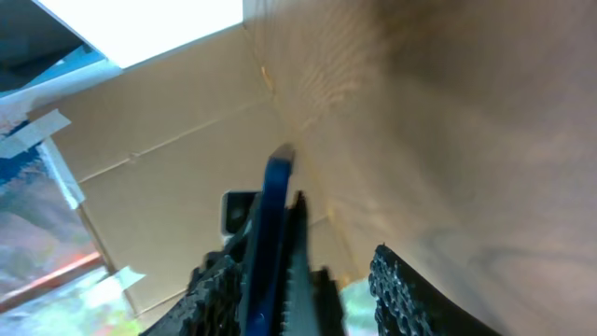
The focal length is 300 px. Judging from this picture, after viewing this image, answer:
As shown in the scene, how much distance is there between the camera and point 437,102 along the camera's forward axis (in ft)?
0.81

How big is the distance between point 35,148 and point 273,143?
598mm

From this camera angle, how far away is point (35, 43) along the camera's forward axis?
2.349ft

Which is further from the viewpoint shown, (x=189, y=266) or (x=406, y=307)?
(x=189, y=266)

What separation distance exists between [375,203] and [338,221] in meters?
0.36

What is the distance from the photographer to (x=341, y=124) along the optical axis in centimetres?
47.6

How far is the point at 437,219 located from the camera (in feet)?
1.09

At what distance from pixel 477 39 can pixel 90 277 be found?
0.94 meters

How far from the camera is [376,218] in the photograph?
52.6 cm

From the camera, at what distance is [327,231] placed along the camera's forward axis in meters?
0.88

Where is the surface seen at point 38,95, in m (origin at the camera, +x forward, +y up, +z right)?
(0.754, 0.178, -0.647)

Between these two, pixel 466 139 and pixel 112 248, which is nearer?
pixel 466 139

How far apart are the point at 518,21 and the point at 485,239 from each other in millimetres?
188

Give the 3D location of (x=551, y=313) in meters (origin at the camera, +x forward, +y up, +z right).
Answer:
(0.235, -0.115, 0.201)

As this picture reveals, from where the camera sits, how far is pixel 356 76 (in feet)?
1.17

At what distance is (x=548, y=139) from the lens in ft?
0.57

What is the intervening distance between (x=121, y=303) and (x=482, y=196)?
87.7 centimetres

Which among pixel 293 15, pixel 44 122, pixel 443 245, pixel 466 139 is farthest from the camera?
pixel 44 122

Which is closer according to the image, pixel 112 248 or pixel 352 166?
pixel 352 166

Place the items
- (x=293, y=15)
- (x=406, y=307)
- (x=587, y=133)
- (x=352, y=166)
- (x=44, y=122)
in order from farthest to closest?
(x=44, y=122) → (x=352, y=166) → (x=293, y=15) → (x=587, y=133) → (x=406, y=307)

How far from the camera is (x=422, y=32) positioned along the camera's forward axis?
22.9 centimetres

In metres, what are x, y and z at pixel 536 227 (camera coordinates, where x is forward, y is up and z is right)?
(0.210, -0.043, 0.169)

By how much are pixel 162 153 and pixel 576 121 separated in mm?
809
